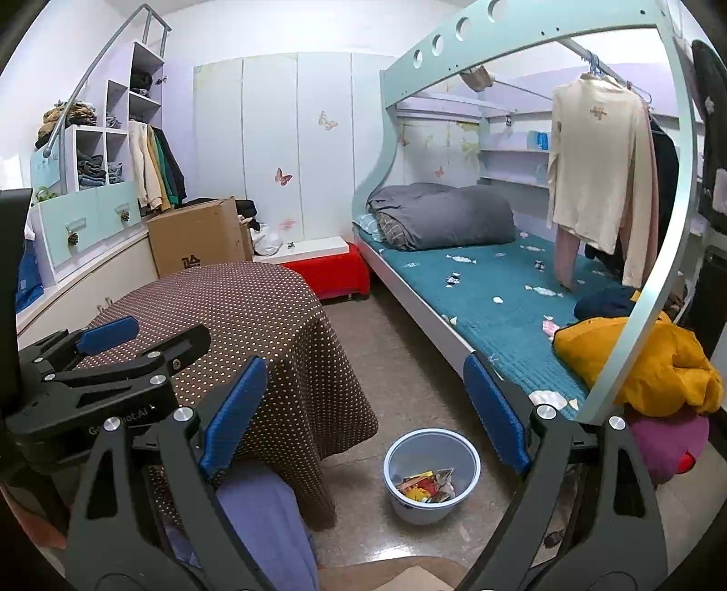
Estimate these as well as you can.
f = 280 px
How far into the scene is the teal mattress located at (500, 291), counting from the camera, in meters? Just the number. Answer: 1.047
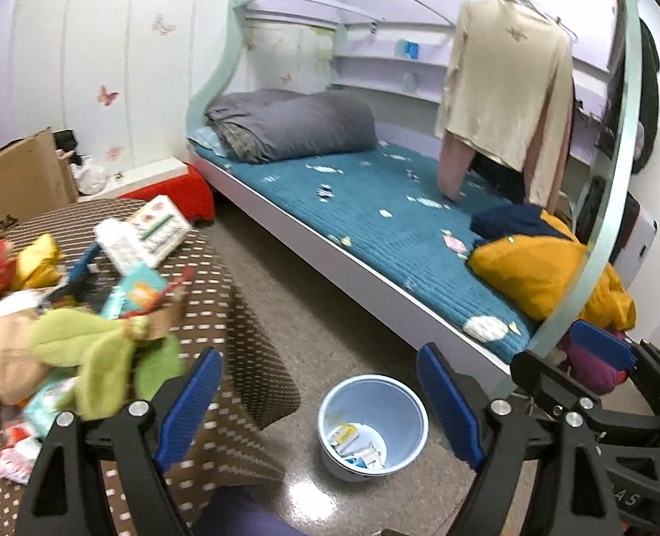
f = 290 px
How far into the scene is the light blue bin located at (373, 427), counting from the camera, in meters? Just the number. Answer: 0.747
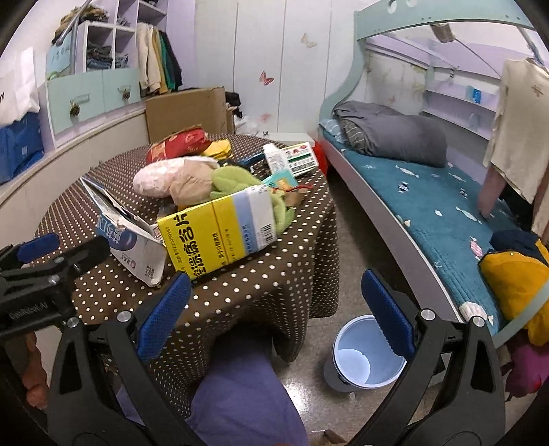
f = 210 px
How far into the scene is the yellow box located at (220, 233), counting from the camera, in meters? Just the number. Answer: 0.158
